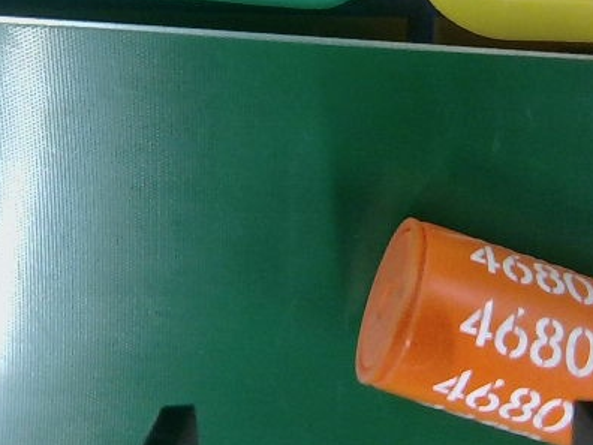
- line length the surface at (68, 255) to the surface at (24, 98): 5 centimetres
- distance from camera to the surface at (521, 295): 17 centimetres
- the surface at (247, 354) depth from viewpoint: 21 centimetres
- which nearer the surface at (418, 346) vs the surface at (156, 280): The surface at (418, 346)
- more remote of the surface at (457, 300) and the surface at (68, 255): The surface at (68, 255)
